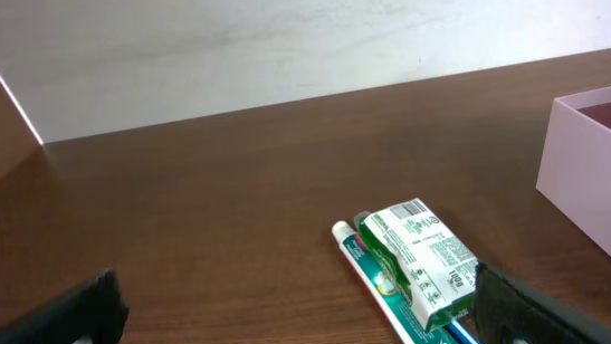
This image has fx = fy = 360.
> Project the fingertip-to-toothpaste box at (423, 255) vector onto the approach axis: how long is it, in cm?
12 cm
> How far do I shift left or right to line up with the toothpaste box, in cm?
right 8 cm
